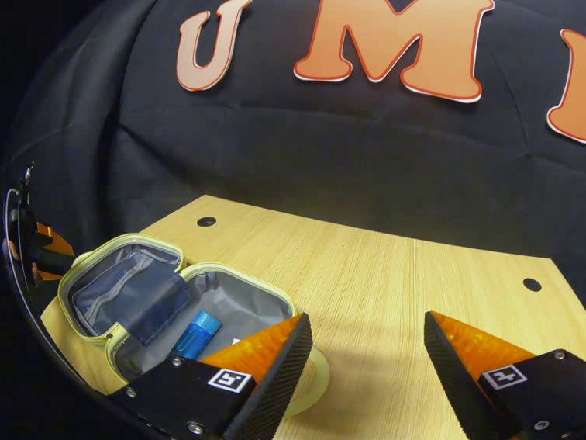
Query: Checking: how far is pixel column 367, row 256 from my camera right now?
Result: 50.9 cm
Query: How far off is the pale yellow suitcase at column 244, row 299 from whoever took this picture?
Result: 38.3 cm
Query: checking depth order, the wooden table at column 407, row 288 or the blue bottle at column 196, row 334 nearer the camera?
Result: The blue bottle
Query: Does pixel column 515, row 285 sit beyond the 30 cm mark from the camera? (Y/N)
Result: Y
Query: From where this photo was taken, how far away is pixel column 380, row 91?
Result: 37.4 cm
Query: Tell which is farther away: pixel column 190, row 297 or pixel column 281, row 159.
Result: Pixel column 281, row 159
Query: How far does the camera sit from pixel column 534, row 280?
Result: 35.8 cm
